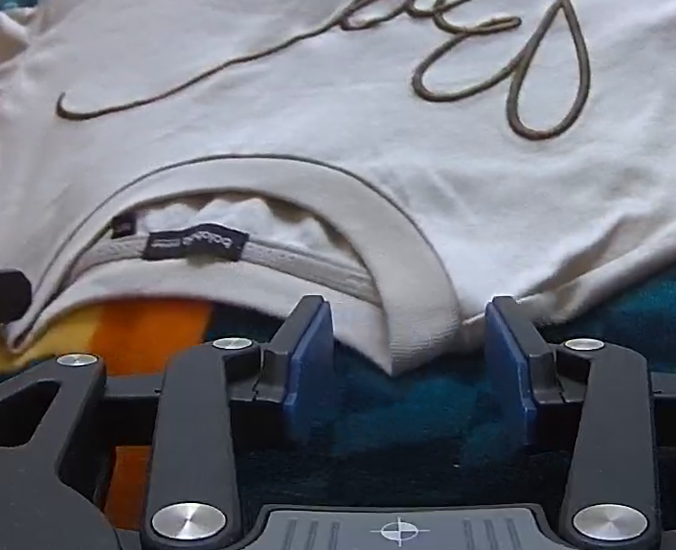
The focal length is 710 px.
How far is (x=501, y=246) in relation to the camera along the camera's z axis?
0.201m

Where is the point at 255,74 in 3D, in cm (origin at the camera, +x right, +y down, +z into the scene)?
(-3.7, -8.6, 30.1)

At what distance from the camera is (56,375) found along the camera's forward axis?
89 mm

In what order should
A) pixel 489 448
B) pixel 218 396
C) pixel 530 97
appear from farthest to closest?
pixel 530 97 → pixel 489 448 → pixel 218 396

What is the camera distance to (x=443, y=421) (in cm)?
17.3

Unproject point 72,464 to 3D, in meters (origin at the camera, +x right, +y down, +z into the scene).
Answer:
(-0.030, 0.022, 0.075)

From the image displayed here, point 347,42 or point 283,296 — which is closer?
point 283,296

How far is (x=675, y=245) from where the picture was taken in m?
0.173

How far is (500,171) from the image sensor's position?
225 mm

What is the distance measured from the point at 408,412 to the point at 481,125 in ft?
0.370

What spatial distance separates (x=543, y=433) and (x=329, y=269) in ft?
0.418

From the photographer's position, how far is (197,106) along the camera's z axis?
29.7cm

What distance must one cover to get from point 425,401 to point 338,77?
15.6 cm

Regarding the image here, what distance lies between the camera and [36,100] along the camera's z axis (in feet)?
1.168

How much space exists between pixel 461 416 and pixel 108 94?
24.9cm

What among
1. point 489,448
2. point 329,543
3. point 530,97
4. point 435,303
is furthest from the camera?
point 530,97

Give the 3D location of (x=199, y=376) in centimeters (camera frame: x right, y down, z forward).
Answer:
(-1.8, 1.3, 9.2)

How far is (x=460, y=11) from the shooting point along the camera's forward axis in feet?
0.934

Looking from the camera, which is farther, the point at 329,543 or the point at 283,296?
the point at 283,296

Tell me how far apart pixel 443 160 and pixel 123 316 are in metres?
0.118

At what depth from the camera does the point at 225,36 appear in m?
0.324

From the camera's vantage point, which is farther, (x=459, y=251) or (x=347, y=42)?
(x=347, y=42)

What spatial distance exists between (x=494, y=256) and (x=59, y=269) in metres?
0.155
